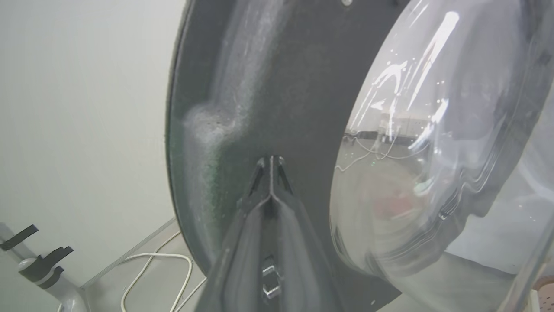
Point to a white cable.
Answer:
(149, 260)

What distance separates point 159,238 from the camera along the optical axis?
73.4 centimetres

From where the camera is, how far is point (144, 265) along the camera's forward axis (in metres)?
0.676

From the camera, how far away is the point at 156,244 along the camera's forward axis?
722 millimetres

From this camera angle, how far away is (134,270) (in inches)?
26.42
